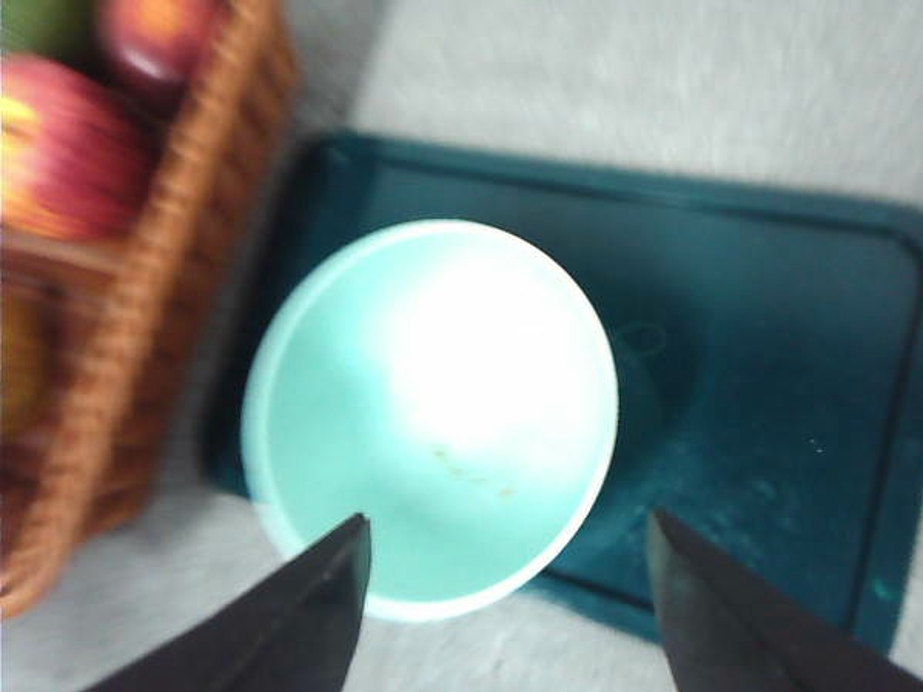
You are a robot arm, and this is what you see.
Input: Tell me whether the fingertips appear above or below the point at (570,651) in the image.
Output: The fingertips appear above the point at (570,651) in the image.
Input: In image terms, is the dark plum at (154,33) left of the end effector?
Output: yes
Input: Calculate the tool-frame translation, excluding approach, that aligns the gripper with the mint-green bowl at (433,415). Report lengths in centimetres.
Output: The alignment correction needed for the mint-green bowl at (433,415) in the end effector's frame is 2.8cm left and 4.1cm down.
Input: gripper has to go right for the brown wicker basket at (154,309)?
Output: no
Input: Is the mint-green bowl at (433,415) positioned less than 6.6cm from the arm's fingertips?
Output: no
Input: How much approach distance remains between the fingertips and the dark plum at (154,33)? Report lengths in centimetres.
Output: Approximately 18.8cm.
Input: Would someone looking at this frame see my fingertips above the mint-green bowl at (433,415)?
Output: No.
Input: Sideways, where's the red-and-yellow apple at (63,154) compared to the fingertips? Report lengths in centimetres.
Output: 17.0cm left.
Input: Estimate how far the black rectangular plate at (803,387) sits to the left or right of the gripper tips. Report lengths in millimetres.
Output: Roughly 99mm right for the black rectangular plate at (803,387).
